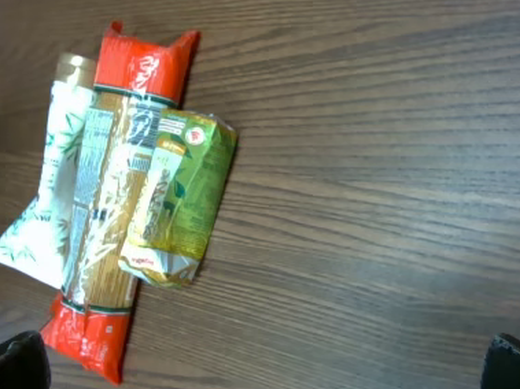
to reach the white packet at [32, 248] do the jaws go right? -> no
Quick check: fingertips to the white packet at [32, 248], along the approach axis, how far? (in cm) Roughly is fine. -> 28
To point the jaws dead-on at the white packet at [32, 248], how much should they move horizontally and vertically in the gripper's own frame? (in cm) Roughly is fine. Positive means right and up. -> -22, -14
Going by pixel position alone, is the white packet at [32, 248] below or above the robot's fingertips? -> above
